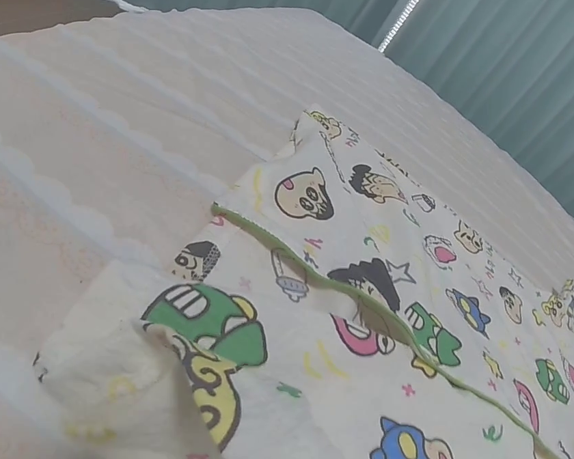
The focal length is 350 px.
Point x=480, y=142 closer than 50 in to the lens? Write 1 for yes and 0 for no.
1

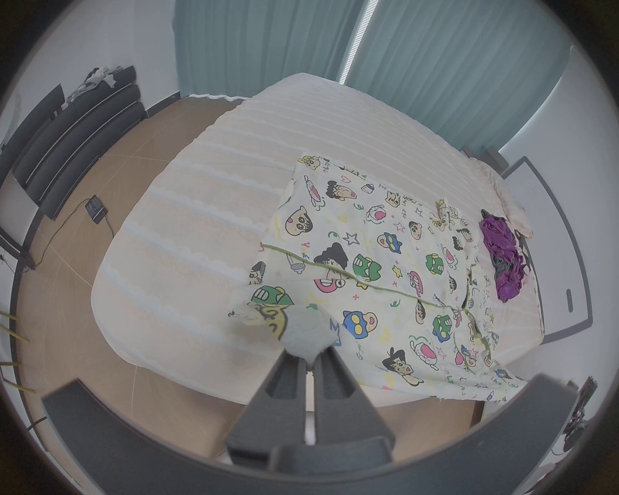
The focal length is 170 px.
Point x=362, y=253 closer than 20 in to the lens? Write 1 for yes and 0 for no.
1

